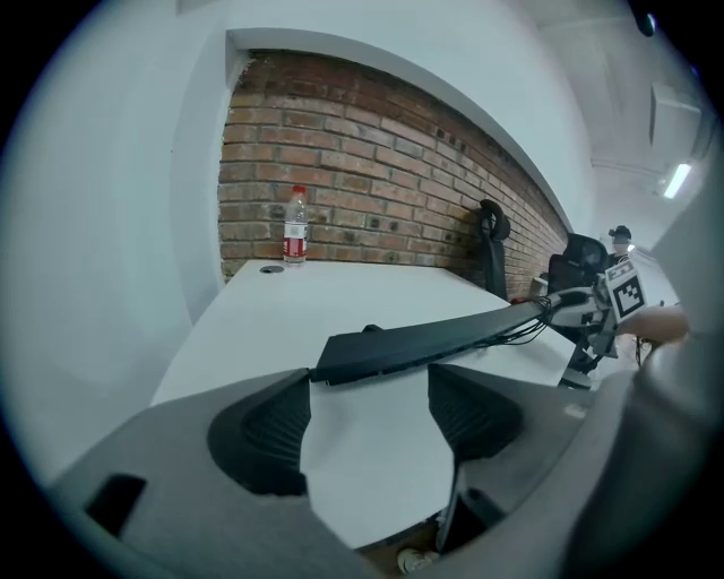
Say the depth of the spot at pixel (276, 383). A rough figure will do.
About 6 cm.

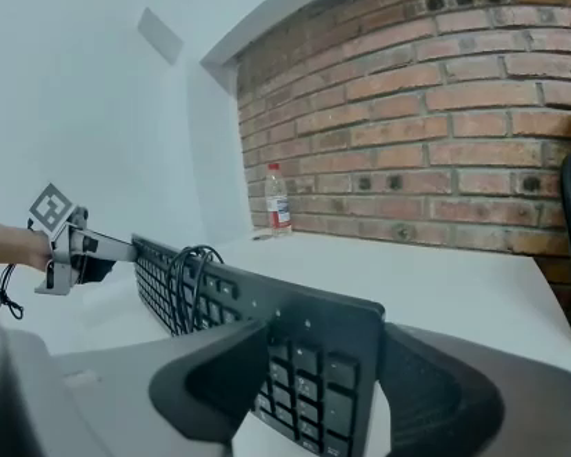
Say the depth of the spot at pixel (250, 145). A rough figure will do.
About 76 cm.

